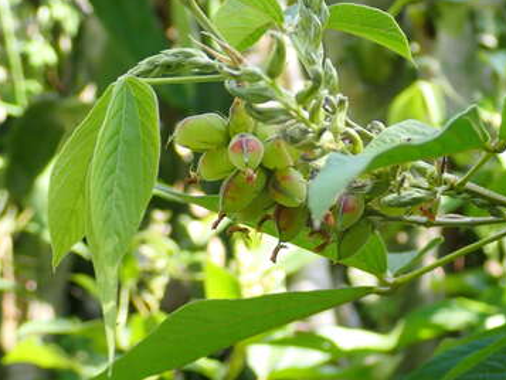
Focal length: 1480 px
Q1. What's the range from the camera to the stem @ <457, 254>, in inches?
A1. 14.2 inches

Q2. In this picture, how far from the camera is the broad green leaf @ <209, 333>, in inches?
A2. 14.7 inches

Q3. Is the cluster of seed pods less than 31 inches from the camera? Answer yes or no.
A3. yes

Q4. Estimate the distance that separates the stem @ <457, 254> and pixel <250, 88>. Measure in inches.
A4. 3.4 inches

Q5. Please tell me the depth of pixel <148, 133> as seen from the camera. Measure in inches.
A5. 12.6 inches

